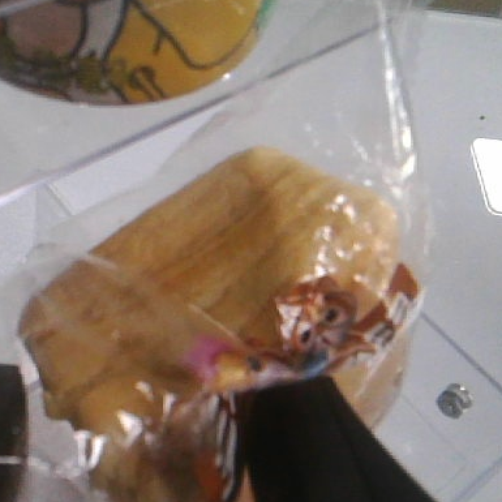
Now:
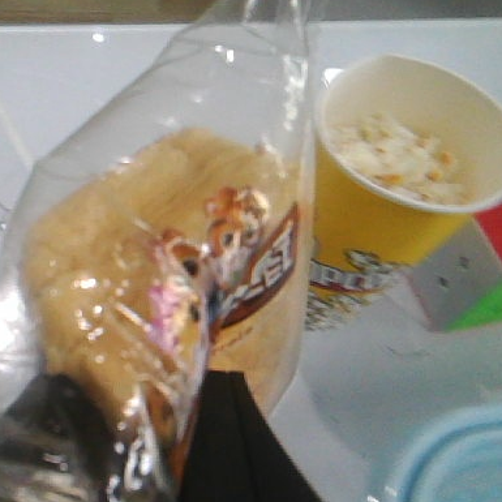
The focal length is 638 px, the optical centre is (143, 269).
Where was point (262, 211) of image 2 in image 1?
moved
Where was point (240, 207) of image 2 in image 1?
moved
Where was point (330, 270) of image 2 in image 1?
out of view
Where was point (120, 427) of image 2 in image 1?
moved
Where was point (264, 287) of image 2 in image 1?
moved
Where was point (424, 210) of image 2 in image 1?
out of view
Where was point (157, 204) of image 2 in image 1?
moved
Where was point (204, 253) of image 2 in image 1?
moved
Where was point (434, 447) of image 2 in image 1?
out of view
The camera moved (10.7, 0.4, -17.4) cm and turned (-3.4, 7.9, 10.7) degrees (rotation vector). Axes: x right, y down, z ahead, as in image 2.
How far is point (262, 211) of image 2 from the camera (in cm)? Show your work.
Same point in image 1: it moved, so can't triangulate
Depth: about 12.6 cm
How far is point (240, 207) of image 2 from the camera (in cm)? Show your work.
Same point in image 1: it moved, so can't triangulate
Depth: about 12.2 cm
